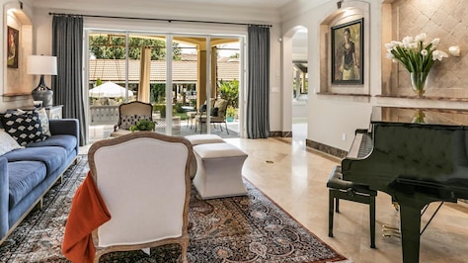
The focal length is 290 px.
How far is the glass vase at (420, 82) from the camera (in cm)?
356.8
